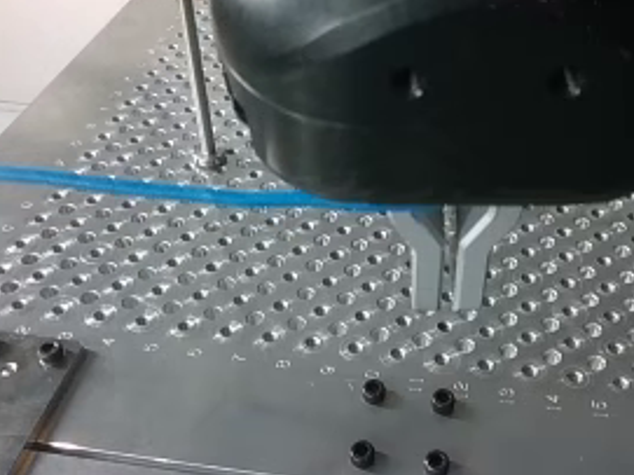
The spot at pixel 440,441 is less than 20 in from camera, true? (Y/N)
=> Y
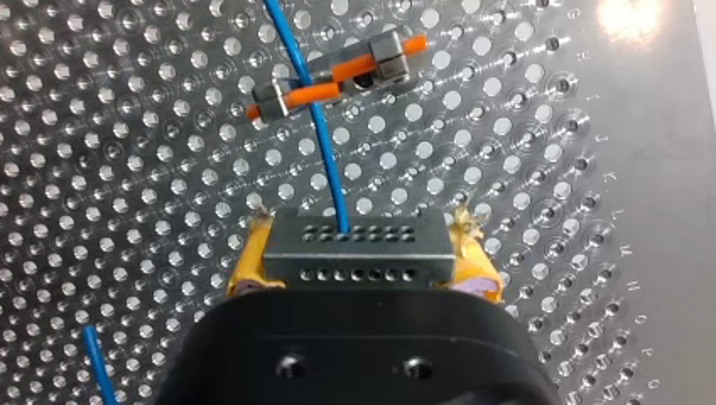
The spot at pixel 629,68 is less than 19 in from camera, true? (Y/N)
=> Y
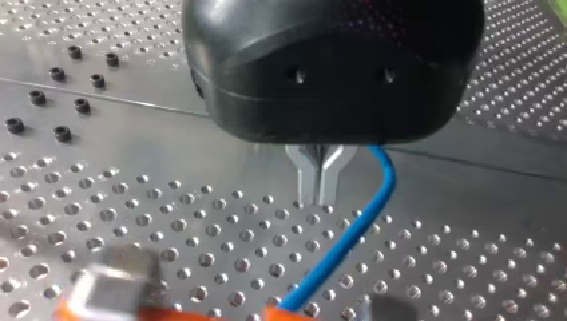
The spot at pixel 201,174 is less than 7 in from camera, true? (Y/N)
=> N
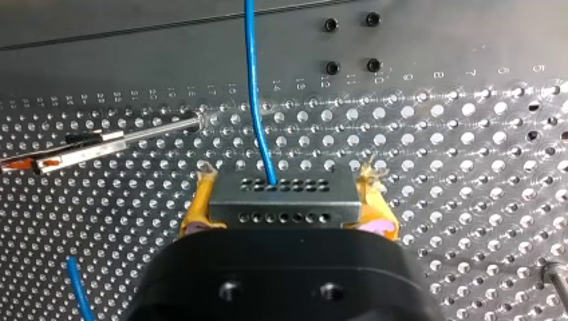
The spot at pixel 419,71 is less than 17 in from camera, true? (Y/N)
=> Y
